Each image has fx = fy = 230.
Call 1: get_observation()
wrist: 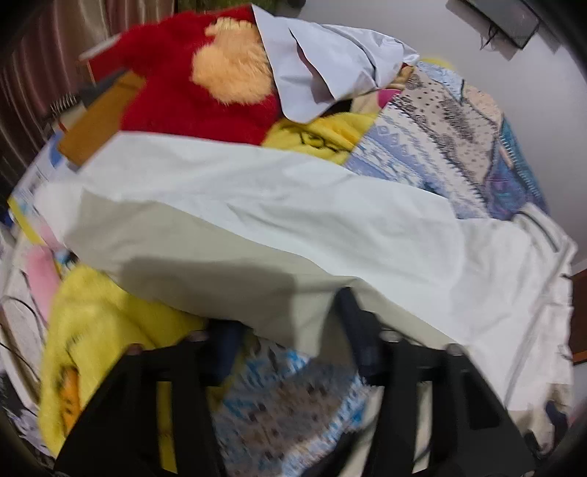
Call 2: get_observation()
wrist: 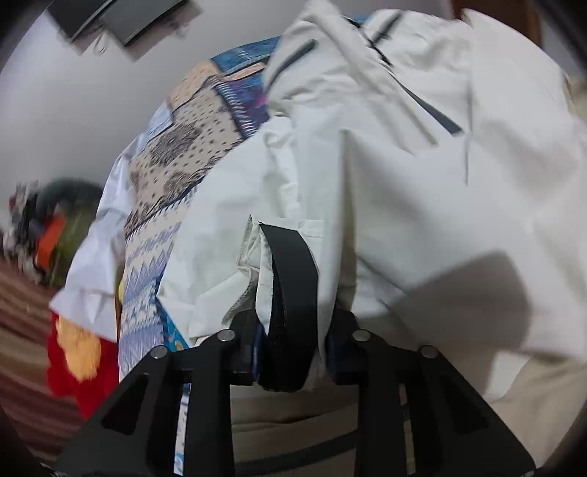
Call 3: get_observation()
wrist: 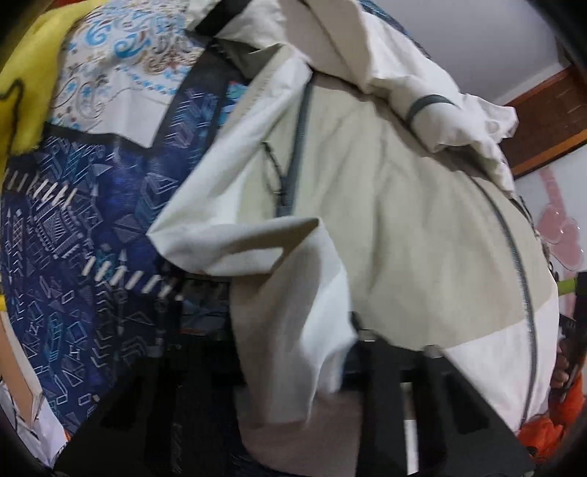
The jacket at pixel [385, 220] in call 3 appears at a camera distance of 13.1 cm.
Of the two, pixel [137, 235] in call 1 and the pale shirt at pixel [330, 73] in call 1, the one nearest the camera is pixel [137, 235] in call 1.
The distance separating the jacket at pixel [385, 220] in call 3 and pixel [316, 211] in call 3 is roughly 4.4 cm.
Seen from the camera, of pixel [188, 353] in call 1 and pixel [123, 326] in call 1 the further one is pixel [123, 326] in call 1.
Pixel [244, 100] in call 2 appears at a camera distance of 32.2 cm.
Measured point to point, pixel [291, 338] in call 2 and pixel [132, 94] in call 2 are 136.9 cm apart.
